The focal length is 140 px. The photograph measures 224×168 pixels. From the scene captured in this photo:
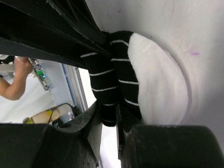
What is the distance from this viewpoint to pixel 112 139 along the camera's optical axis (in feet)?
0.76

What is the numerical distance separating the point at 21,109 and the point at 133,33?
5.021 ft

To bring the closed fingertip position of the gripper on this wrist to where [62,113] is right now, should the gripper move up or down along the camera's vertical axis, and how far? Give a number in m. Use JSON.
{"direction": "down", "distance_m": 0.126}

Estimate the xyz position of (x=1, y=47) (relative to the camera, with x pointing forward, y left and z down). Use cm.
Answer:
(8.5, 7.1, -2.2)

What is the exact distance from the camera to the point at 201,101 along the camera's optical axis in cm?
7.8

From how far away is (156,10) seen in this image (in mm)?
81

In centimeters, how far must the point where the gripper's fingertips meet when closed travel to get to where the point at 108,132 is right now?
10.2

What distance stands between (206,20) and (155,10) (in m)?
0.03

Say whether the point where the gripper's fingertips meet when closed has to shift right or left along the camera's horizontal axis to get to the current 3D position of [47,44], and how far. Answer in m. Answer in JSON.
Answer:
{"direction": "left", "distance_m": 0.039}

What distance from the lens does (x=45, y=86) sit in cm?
72.2

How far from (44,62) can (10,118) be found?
105.2 cm

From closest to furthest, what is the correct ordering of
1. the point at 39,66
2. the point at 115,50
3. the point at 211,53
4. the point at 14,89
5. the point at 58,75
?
the point at 211,53 < the point at 115,50 < the point at 58,75 < the point at 39,66 < the point at 14,89

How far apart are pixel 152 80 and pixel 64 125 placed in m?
0.06

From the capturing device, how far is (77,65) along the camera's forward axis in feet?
0.39

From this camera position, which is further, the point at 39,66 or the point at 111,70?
the point at 39,66

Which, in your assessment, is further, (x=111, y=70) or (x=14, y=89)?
(x=14, y=89)

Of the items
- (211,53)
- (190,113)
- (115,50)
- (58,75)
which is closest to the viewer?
(211,53)

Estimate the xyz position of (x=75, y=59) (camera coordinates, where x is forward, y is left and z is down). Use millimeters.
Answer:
(109, 31, -18)

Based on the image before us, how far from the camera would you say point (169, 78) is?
8.1 cm

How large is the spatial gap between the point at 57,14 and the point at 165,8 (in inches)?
2.38

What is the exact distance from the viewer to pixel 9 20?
7.3 cm

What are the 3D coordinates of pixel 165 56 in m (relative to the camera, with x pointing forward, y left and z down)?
(0.080, -0.030, -0.016)

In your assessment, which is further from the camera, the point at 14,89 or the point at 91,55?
the point at 14,89

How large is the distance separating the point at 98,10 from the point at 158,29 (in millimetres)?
69

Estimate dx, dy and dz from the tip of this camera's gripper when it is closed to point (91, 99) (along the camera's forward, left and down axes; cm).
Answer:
(9.0, 3.4, 1.0)

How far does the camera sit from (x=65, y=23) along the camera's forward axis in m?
0.08

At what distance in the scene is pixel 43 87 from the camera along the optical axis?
2.387 feet
